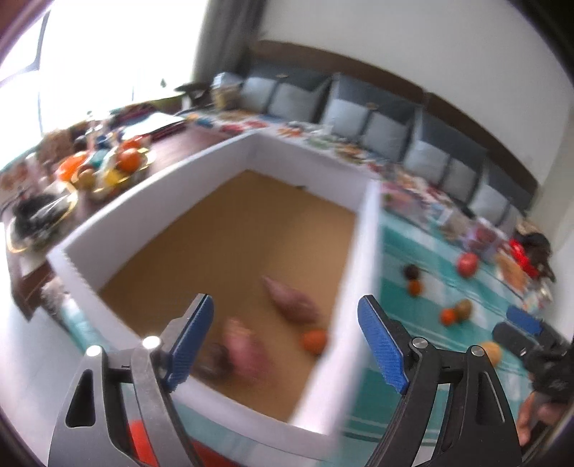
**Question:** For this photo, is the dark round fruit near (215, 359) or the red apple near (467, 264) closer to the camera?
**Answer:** That would be the dark round fruit.

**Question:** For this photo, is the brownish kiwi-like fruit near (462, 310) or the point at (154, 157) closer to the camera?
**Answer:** That would be the brownish kiwi-like fruit near (462, 310).

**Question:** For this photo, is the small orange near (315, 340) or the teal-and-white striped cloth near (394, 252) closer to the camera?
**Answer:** That would be the small orange.

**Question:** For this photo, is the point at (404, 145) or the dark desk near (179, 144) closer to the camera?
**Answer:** That would be the dark desk near (179, 144).

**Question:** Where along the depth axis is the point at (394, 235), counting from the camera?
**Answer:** Roughly 47.3 cm.

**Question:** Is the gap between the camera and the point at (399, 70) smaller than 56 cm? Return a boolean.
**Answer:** False

